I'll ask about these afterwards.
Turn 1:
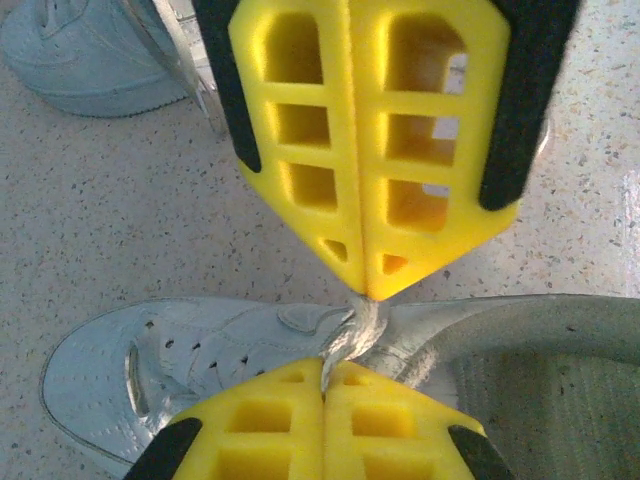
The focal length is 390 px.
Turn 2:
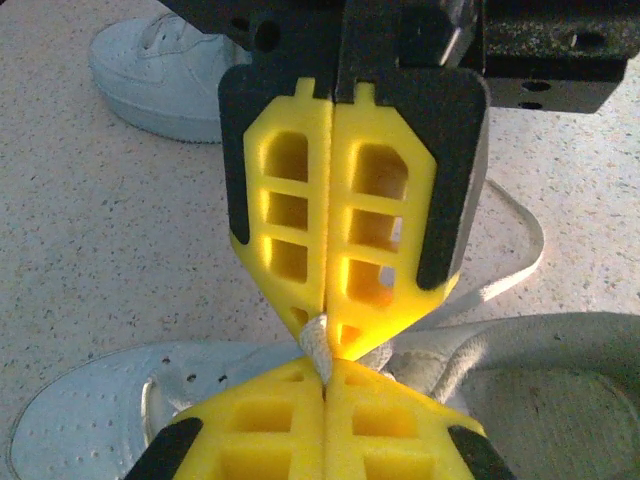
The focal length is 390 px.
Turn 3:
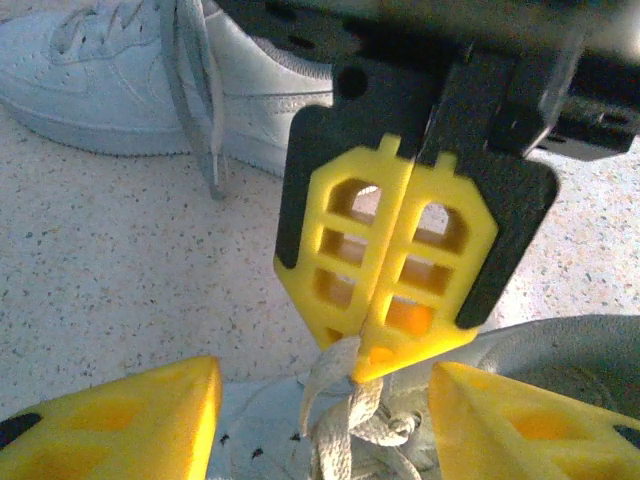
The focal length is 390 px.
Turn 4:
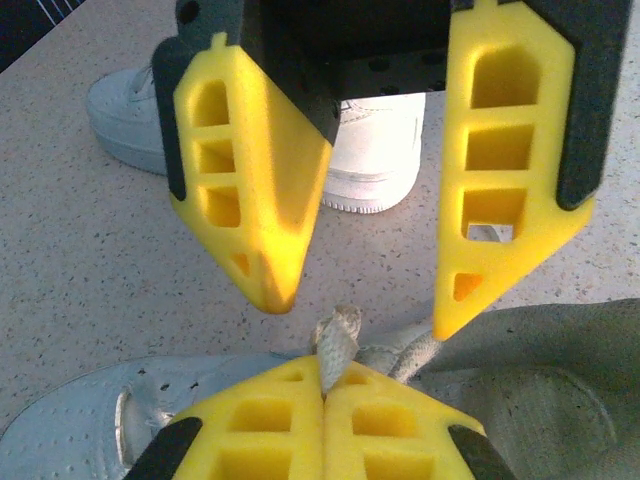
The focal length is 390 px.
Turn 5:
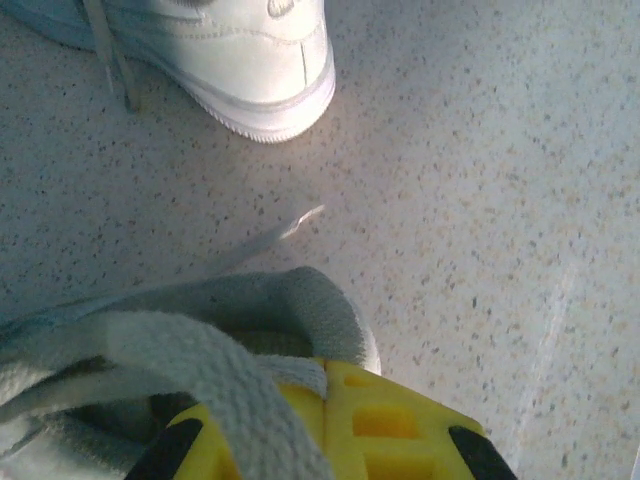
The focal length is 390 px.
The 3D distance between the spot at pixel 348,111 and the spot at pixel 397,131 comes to 3.4 centimetres.
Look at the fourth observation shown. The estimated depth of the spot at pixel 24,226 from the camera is 30.7 centimetres.
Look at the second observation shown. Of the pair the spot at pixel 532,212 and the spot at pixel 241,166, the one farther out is the spot at pixel 532,212.
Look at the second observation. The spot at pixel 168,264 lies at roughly 25.3 centimetres from the camera.
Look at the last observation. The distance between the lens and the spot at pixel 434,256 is 22.0 centimetres.
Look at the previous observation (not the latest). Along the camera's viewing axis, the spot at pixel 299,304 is 24.7 centimetres out.
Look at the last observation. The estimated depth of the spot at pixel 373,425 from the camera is 7.2 centimetres.
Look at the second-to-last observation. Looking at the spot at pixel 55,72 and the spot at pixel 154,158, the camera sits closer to the spot at pixel 154,158.
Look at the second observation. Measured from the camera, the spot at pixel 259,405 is 7.2 centimetres away.
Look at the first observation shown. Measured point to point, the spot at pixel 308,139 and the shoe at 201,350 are 10.2 centimetres apart.
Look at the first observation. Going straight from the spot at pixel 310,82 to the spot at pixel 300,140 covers 1.0 centimetres.
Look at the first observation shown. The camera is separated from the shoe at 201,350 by 14.1 centimetres.
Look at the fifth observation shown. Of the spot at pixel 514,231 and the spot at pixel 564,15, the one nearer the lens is the spot at pixel 514,231.
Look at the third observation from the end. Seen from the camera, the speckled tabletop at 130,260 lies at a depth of 23.5 centimetres.
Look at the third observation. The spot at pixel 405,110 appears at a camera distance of 7.3 centimetres.
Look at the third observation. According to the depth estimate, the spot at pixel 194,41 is 18.2 centimetres from the camera.
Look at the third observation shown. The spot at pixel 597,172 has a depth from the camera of 27.9 centimetres.
